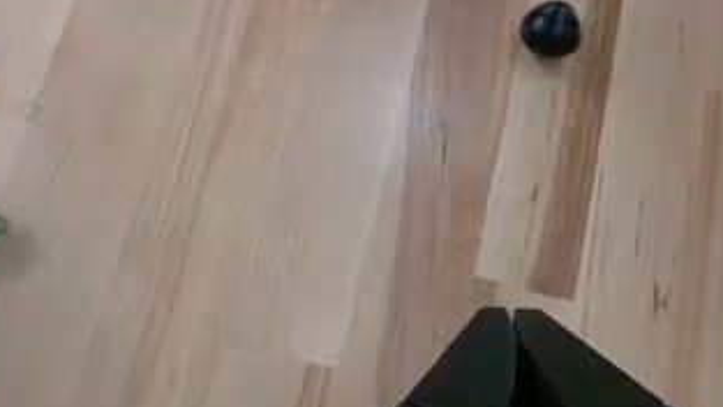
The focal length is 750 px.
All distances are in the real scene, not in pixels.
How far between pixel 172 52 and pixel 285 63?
1.73 inches

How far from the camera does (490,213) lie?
0.31m

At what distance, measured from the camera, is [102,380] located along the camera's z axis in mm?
276

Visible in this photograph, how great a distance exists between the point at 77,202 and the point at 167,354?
6.5cm

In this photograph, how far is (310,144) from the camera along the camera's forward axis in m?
0.31

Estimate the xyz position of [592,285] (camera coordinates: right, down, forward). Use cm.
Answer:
(9.8, 3.5, 30.6)

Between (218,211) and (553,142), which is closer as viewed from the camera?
(218,211)

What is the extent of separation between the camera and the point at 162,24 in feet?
1.02

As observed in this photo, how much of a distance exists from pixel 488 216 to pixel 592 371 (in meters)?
0.23

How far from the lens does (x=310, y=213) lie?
0.981ft

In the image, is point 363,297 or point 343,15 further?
point 343,15

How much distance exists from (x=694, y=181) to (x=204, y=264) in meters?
0.21

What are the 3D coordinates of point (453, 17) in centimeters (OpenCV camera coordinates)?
(4.1, -8.1, 32.7)

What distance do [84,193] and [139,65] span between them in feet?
0.18

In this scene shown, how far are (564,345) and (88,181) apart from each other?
23.9cm

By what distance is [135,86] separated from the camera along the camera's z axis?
0.30m

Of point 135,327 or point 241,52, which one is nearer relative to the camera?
point 135,327

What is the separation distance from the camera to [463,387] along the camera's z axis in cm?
7.7

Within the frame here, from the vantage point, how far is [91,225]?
11.35 inches

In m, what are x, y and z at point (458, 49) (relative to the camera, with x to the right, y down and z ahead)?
(0.043, -0.067, 0.324)

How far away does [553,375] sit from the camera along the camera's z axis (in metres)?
0.08
